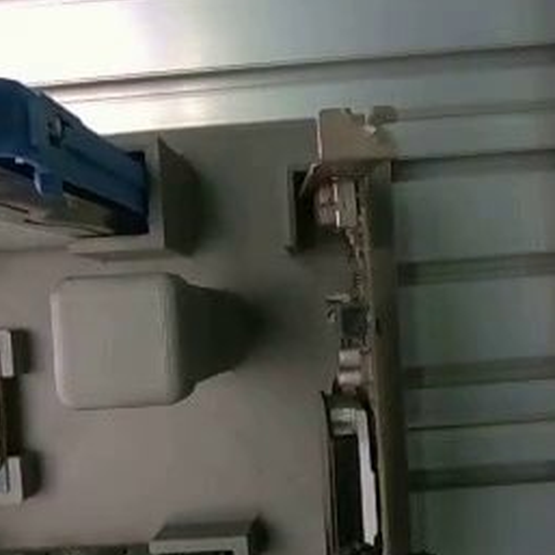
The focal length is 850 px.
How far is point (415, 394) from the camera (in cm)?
32.8
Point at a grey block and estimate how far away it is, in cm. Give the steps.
Pixel: (139, 337)
Endpoints: (147, 273), (156, 404)
Apparent size = √((156 − 147)² + (404 − 273)²) = 131 px
Real size ≈ 2.8 cm
Depth = focal length × real size ÷ apparent size = 850 × 2.8 ÷ 131 = 18.2 cm
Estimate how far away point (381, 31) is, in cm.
32.3
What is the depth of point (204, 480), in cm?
32.7
